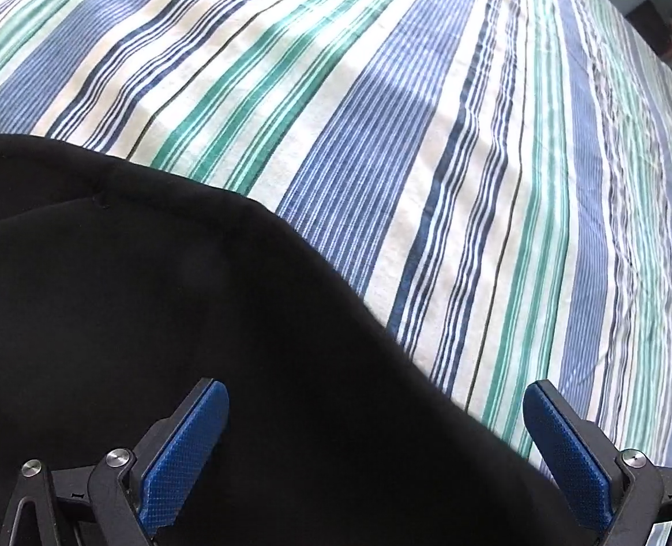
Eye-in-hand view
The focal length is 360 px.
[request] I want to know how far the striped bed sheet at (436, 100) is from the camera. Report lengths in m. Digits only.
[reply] 0.209
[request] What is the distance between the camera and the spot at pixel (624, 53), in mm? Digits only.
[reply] 519
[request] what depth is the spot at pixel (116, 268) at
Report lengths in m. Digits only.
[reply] 0.122
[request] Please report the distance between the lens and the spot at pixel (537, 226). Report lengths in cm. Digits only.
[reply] 21.7
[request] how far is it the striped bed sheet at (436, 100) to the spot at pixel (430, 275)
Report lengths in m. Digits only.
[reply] 0.122
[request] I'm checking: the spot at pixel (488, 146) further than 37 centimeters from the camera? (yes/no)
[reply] No.
